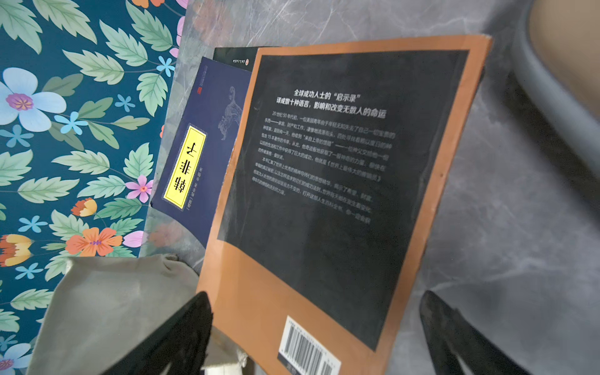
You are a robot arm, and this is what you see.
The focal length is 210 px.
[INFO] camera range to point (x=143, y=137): 43.3 centimetres
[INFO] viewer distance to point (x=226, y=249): 16.6 centimetres
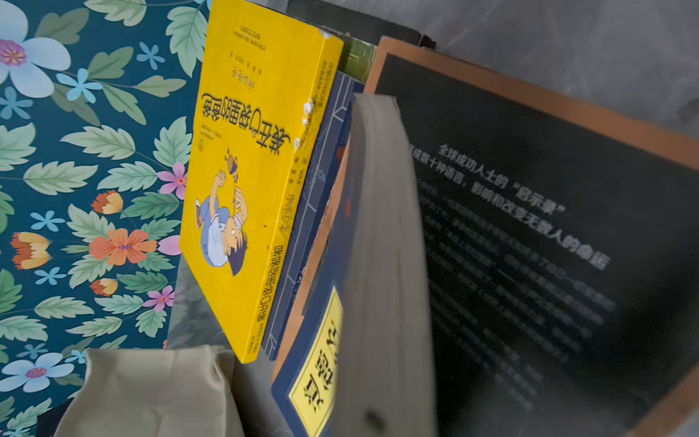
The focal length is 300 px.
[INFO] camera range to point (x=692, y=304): 6.6 centimetres
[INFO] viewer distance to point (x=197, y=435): 29.2 centimetres
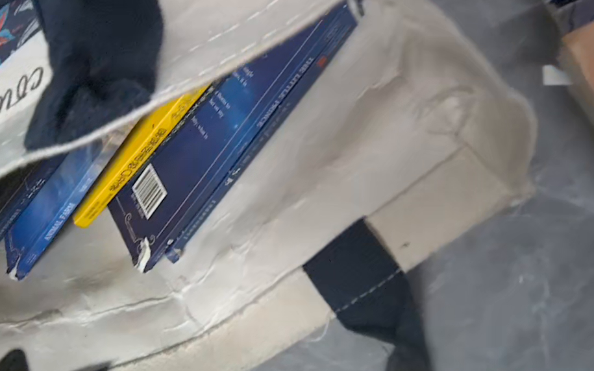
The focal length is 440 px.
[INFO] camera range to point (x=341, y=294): 22.9 centimetres
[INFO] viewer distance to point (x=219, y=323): 25.4 centimetres
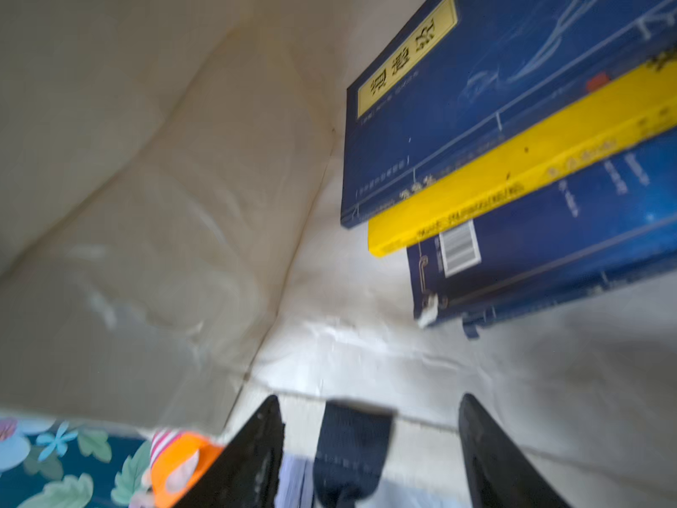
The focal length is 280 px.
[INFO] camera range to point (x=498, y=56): 13.4 centimetres
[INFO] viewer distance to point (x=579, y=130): 11.3 centimetres
